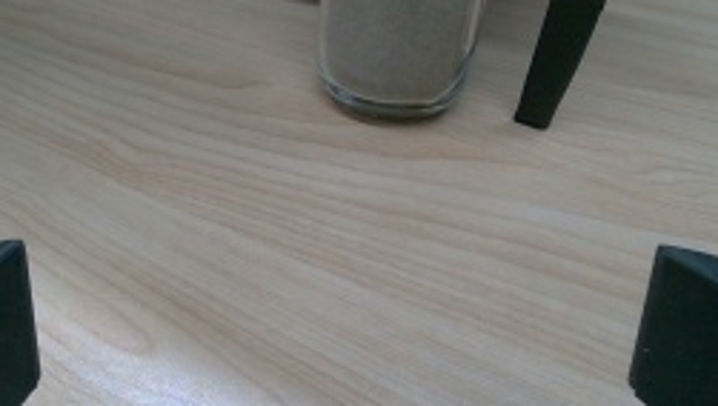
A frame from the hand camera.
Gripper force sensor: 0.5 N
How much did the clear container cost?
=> I can't tell its price from the photo.
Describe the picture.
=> A light wood-grain surface holds a clear container, seen only at its base, next to a dark slanted leg, with dark gripper fingers at the left and right edges.
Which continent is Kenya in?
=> Africa
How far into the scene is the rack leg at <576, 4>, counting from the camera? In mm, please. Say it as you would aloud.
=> two hundred thirty-nine millimetres
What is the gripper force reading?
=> 0.5 N
